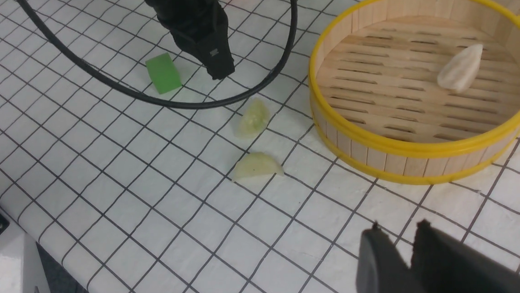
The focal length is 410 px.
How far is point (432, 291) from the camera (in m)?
0.10
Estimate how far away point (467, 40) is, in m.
0.47
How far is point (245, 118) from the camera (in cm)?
52.0
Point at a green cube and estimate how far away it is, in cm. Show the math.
Location: (164, 74)
Edge pixels: (156, 56), (170, 90)
Size in the image = sqrt((170 - 156)^2 + (90 - 56)^2) = 37 px
Actual size ≈ 5.0 cm
Distance from the camera = focal length * actual size / size in the image = 410 * 5.0 / 37 = 55.4 cm
